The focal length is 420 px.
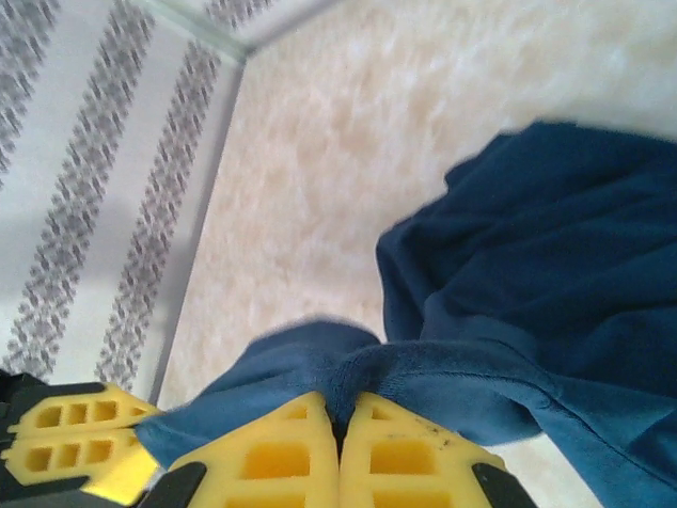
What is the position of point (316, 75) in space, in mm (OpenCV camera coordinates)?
(-32, -263, 618)

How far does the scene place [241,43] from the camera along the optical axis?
32.95 inches

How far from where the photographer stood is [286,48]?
2.338 ft

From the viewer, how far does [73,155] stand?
0.688 m

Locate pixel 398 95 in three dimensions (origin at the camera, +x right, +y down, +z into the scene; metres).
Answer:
(0.068, -0.178, 0.473)

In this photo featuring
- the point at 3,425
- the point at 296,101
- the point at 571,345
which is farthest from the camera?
the point at 296,101

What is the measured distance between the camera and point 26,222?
2.135ft

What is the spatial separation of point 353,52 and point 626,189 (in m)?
0.411

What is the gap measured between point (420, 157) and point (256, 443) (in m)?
0.390

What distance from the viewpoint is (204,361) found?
0.661 meters

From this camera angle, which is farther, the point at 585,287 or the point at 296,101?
the point at 296,101

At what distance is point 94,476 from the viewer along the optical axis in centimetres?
17.9

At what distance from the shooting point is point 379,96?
497mm

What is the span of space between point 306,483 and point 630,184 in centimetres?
27.7

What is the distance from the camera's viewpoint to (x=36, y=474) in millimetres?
176

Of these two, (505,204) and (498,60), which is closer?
(505,204)

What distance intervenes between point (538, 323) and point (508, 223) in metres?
0.079

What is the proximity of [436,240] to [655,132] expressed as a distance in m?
0.162

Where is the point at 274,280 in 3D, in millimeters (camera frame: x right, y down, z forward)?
(-86, 35, 566)

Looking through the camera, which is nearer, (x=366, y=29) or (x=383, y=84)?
(x=383, y=84)

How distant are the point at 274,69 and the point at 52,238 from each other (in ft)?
1.514

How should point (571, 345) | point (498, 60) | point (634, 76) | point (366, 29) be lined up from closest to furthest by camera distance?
point (571, 345), point (634, 76), point (498, 60), point (366, 29)

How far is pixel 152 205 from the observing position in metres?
0.776
